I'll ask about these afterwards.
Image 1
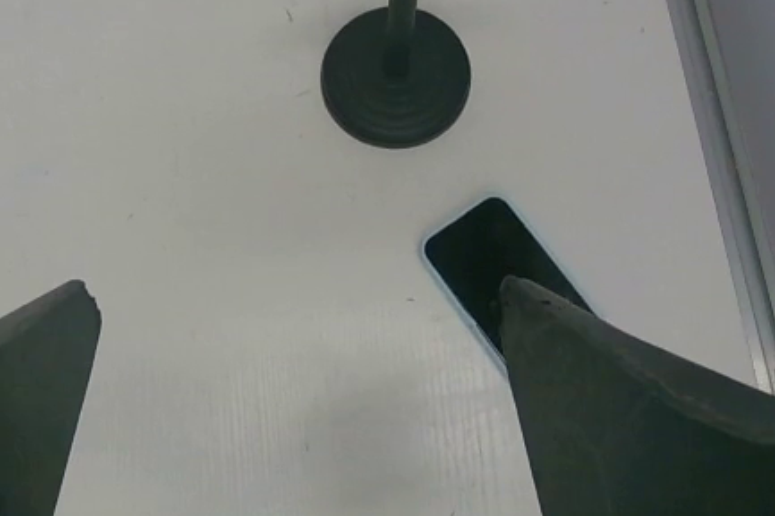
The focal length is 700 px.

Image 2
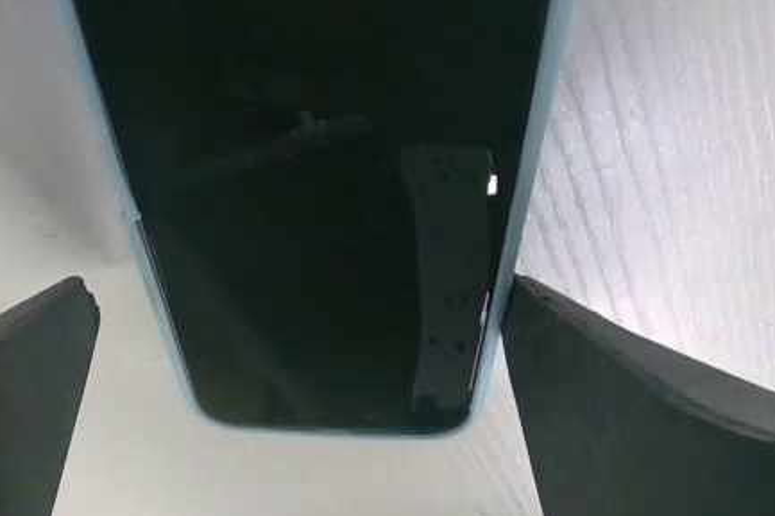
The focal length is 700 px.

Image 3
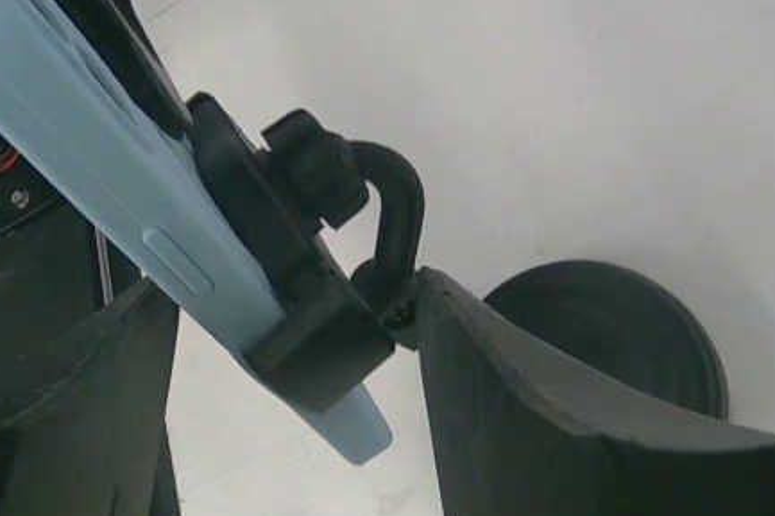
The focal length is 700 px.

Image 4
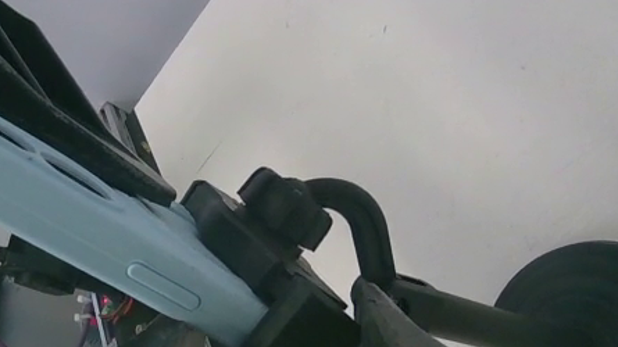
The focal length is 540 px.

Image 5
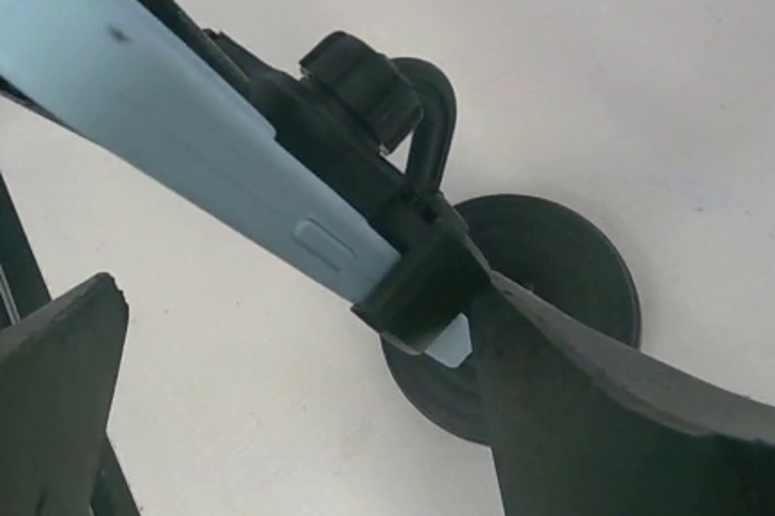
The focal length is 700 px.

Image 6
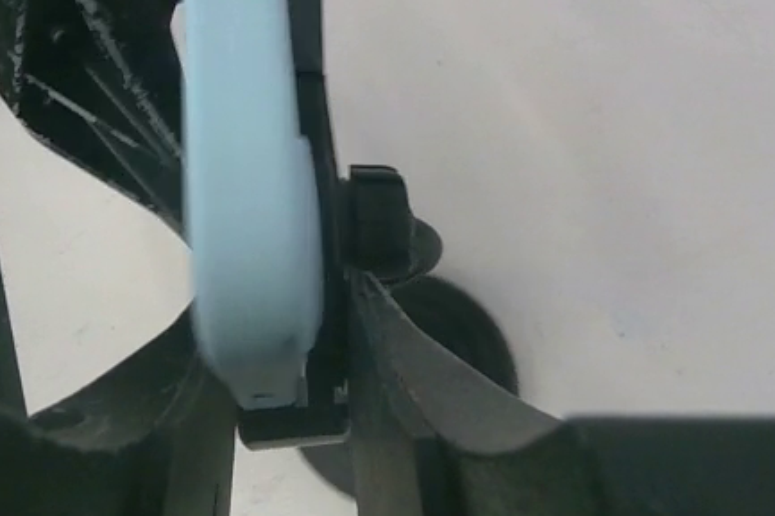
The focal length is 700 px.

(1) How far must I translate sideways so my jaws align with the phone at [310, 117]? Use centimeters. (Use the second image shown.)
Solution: 0.3 to the right
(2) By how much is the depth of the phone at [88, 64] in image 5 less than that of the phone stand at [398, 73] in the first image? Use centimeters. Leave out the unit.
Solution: 44.3
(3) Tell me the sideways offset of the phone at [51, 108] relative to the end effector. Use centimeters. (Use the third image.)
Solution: 3.1 to the left
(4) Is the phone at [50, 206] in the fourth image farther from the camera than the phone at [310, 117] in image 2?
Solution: nope
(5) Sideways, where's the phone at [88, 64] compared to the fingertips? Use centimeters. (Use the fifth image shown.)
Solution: 1.9 to the left
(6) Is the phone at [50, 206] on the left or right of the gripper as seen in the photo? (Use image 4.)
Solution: left
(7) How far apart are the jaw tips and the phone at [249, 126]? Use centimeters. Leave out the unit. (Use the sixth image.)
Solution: 6.1
